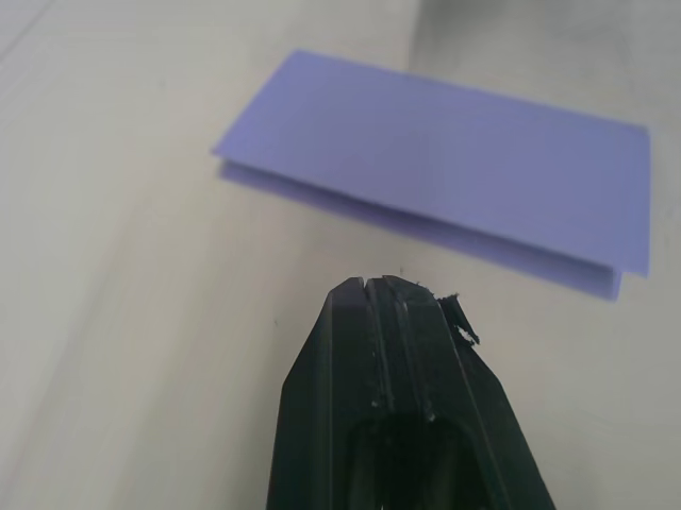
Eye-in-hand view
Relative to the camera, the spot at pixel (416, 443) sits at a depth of six centimetres.
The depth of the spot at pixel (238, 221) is fifteen centimetres.
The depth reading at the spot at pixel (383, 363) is six centimetres.
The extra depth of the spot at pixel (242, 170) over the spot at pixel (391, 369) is ten centimetres.
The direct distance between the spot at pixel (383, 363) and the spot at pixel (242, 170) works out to twelve centimetres.
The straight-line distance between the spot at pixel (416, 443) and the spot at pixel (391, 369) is one centimetre.
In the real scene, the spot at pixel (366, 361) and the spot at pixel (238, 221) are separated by ten centimetres, point to point.
